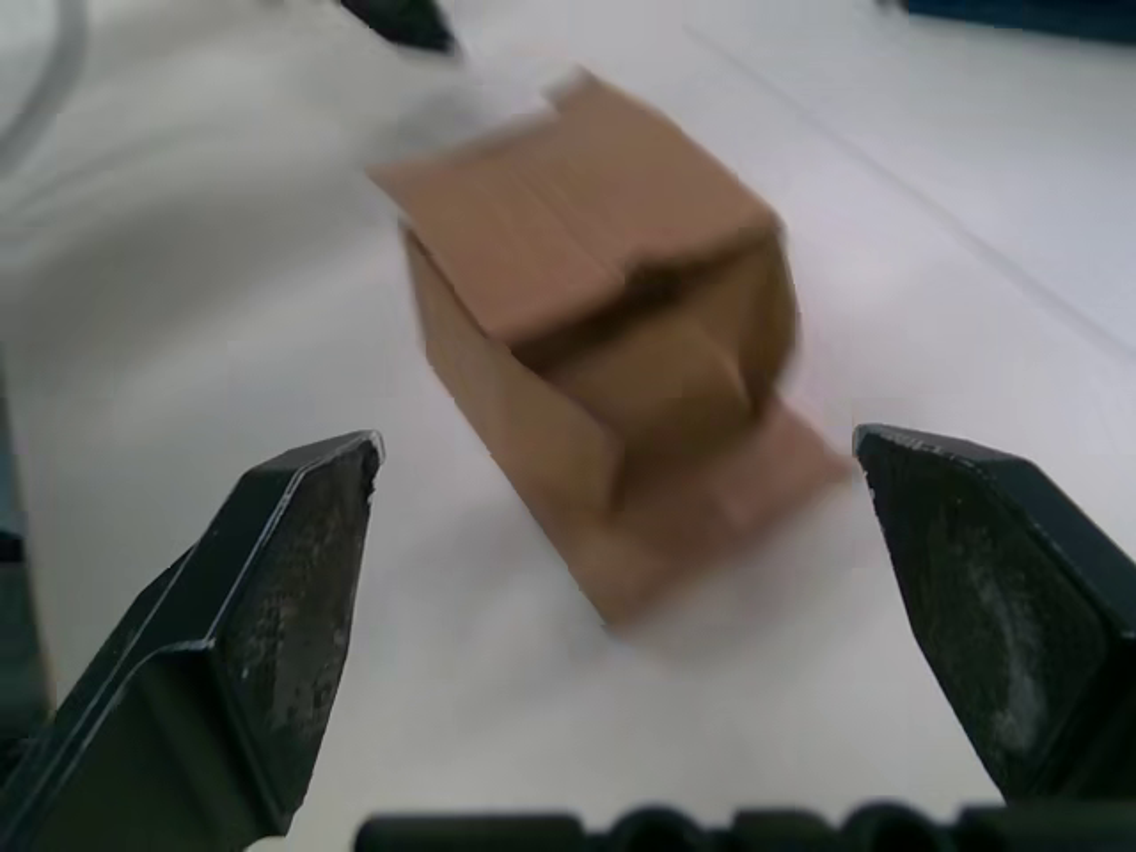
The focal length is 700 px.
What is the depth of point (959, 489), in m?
0.076
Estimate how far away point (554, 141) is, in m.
0.233
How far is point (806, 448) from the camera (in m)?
0.221
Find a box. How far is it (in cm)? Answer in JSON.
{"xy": [600, 274], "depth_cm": 19.5}
